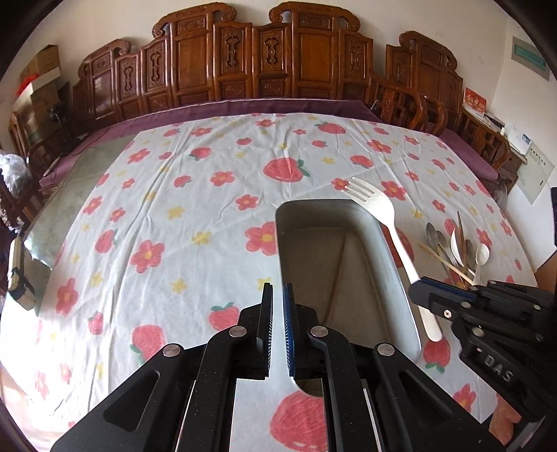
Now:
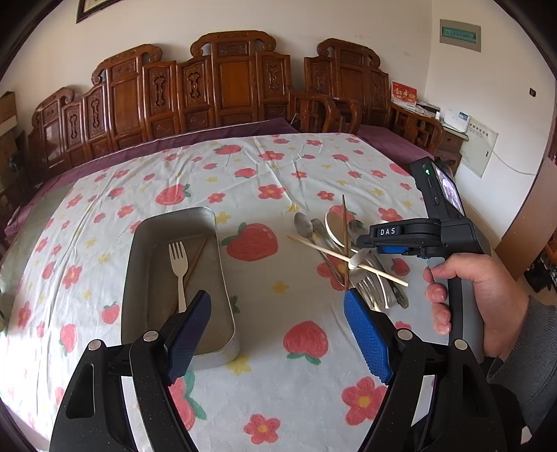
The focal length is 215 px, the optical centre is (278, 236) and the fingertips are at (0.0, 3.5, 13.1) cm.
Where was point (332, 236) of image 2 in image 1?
[456, 252]
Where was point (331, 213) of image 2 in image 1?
[447, 227]
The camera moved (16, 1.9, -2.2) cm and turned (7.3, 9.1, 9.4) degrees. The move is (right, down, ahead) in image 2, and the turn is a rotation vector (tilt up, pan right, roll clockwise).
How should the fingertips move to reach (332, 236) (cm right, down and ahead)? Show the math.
Match in image 1: (456, 252)
Lens distortion: too large to triangulate
Estimated depth: about 30.5 cm
Right of the camera: about 8.0 cm
Down from the camera: about 0.0 cm
From the fingertips = (right, down, depth) - fingertips = (8.0, 0.0, 30.5) - (0.0, 3.5, 13.1) = (8.0, -3.5, 17.4) cm
Would closing now pinch that exact spot? no
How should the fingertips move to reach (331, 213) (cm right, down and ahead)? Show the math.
Match in image 1: (447, 227)
Lens distortion: too large to triangulate
Estimated depth: about 33.3 cm
Right of the camera: about 8.5 cm
Down from the camera: about -3.7 cm
From the fingertips = (right, down, depth) - fingertips = (8.5, -3.7, 33.3) - (0.0, 3.5, 13.1) = (8.5, -7.2, 20.2) cm
Would closing now pinch that exact spot? no
